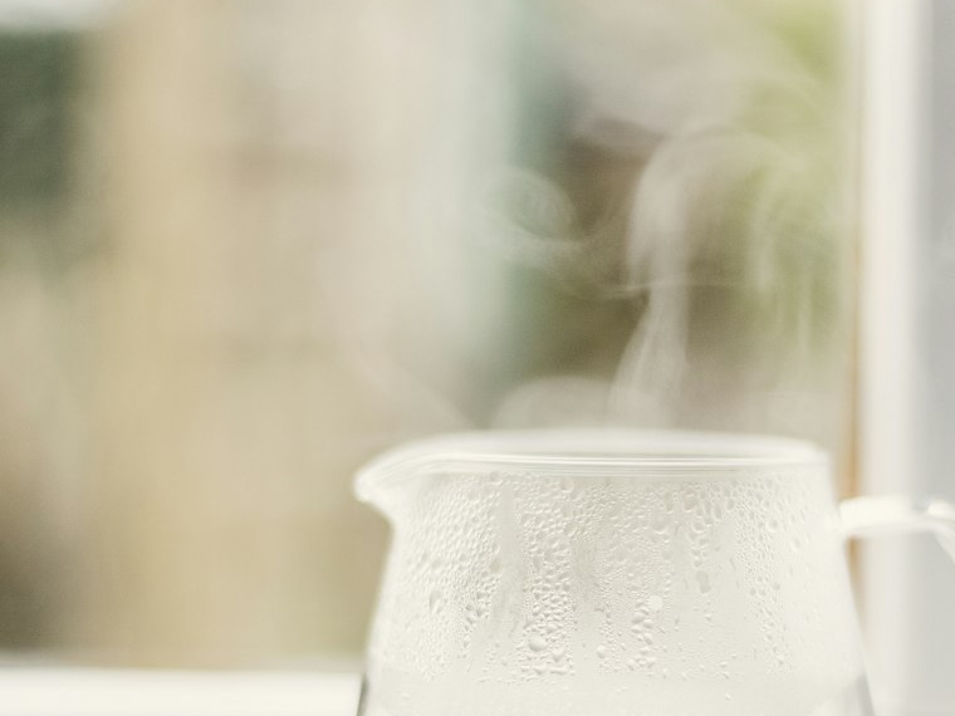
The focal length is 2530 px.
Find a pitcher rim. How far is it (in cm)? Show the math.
Location: (584, 452)
Endpoints: (354, 475), (822, 449)
Apparent size = √((822 - 354)² + (475 - 449)²) = 469 px
True size ≈ 9.6 cm
Distance from the camera = focal length × true size / apparent size = 2530 × 9.6 / 469 = 51.8 cm
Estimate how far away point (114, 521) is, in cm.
67.2
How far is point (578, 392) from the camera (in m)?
0.663
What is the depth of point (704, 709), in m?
0.502
